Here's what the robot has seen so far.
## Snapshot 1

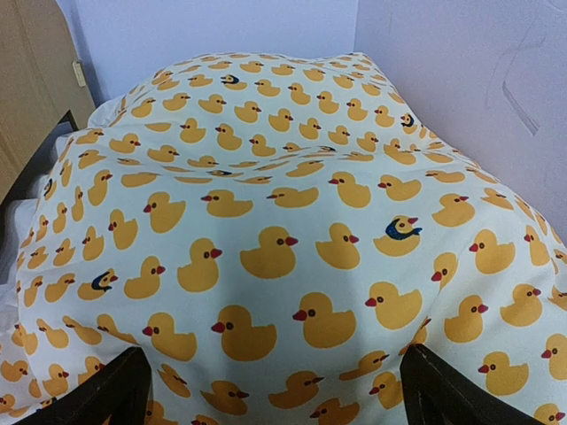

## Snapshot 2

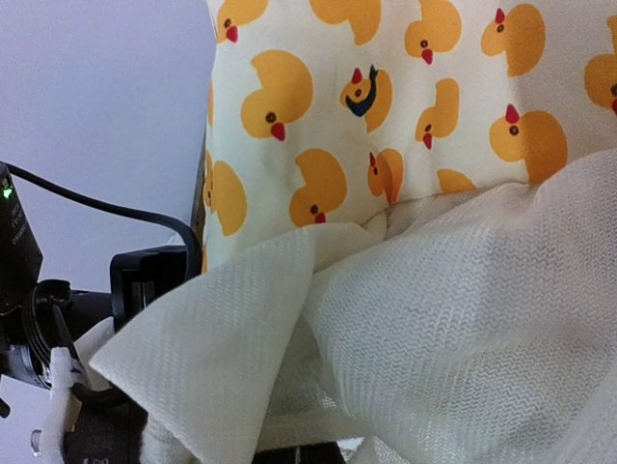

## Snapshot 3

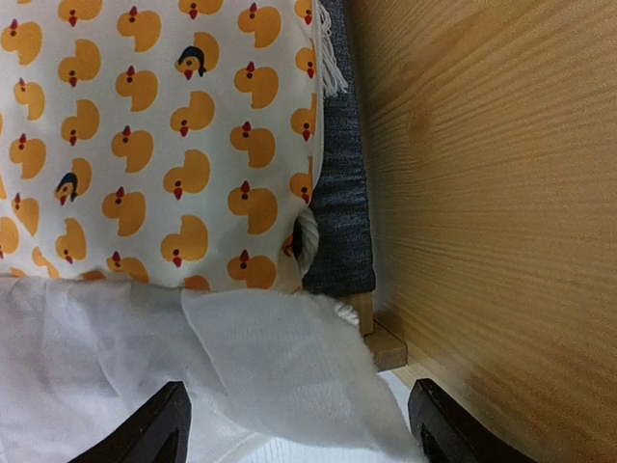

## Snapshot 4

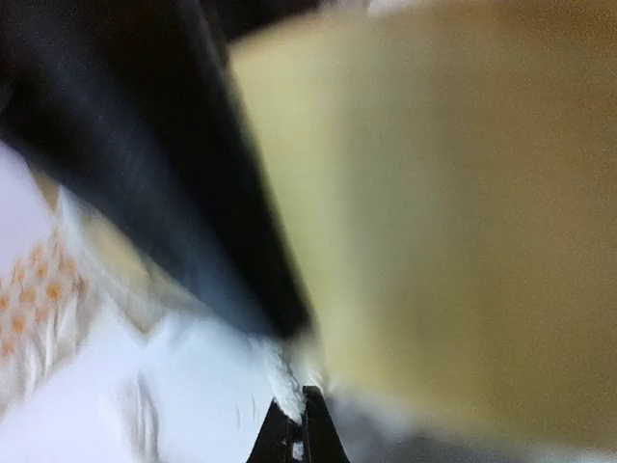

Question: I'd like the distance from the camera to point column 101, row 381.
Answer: 164 mm.

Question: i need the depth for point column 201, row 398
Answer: 138 mm.

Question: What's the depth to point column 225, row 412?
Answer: 129 mm.

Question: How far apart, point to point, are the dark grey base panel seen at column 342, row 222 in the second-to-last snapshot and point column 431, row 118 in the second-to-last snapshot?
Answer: 59 mm.

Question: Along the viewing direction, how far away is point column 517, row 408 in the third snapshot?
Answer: 63 mm.

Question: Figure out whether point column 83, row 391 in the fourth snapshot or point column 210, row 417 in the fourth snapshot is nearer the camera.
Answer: Point column 210, row 417 in the fourth snapshot.

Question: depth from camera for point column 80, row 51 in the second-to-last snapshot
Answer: 99 mm.

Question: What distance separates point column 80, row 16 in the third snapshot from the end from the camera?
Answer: 369 mm.

